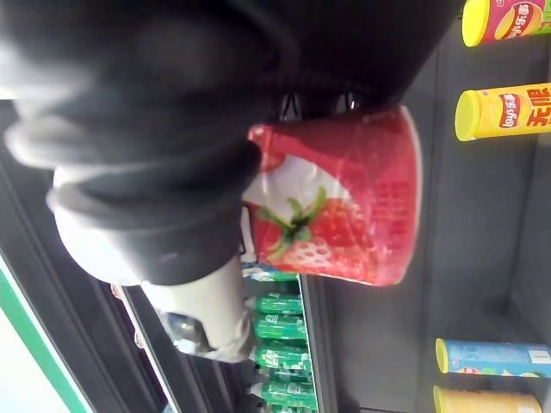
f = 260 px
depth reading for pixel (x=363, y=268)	0.086 meters.
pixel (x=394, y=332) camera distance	0.761 meters.
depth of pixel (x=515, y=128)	0.338 meters.
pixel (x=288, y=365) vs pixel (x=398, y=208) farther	Pixel (x=288, y=365).
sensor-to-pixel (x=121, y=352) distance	0.826 meters.
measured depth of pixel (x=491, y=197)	0.564 meters.
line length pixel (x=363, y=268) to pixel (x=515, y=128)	0.406 meters.
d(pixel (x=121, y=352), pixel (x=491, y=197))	1.091 meters.
